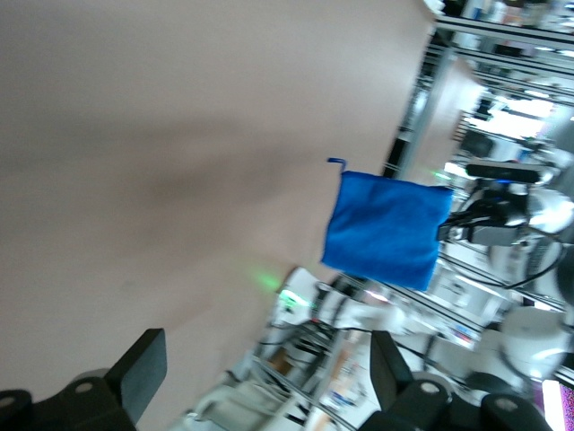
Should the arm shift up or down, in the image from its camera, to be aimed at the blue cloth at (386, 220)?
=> up
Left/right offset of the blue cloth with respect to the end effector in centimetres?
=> 15.9 right
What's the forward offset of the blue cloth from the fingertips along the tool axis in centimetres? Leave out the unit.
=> 38.1
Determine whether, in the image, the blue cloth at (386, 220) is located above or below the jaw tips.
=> above
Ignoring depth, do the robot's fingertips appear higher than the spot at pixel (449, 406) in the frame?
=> yes
